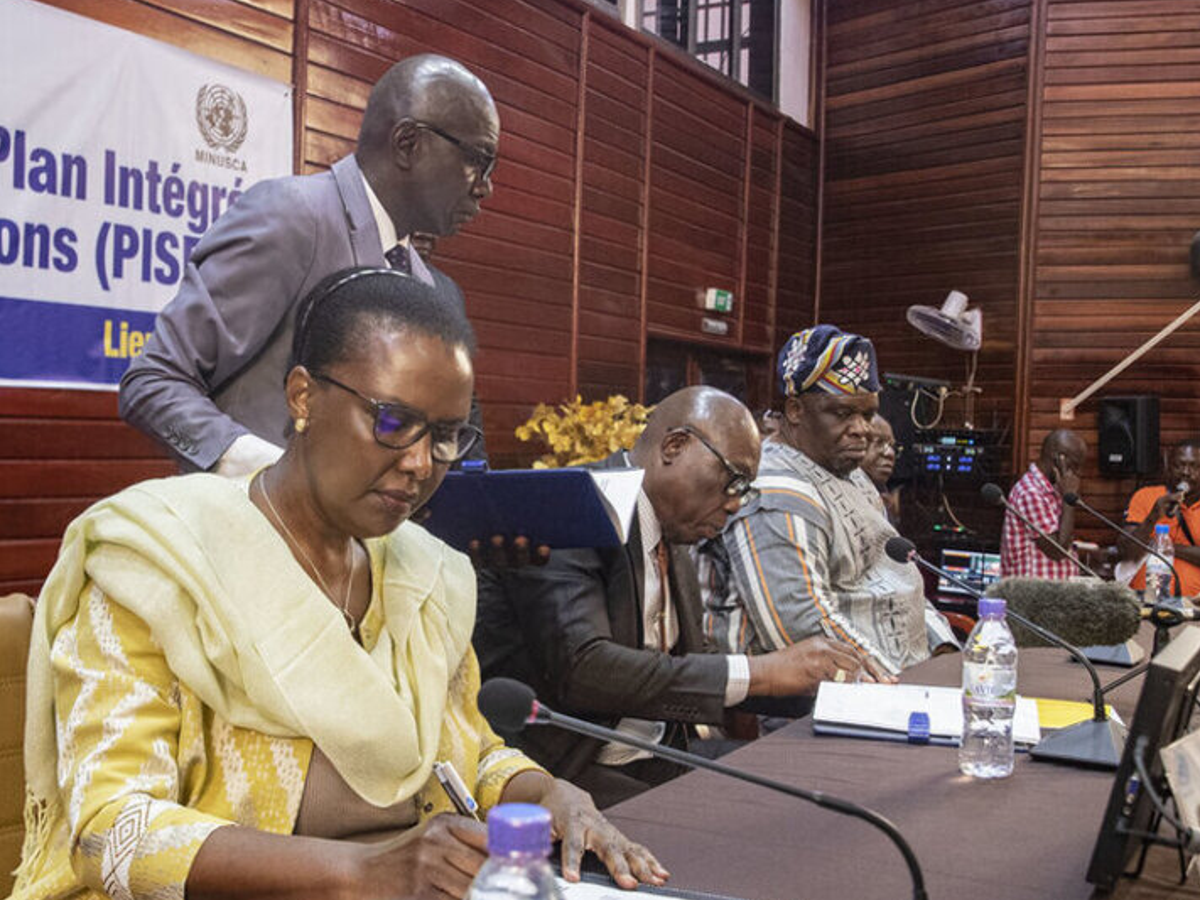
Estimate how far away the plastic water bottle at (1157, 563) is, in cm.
486.3
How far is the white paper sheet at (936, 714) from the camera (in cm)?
220.5
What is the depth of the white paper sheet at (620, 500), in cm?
219.9
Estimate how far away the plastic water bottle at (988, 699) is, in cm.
198.5
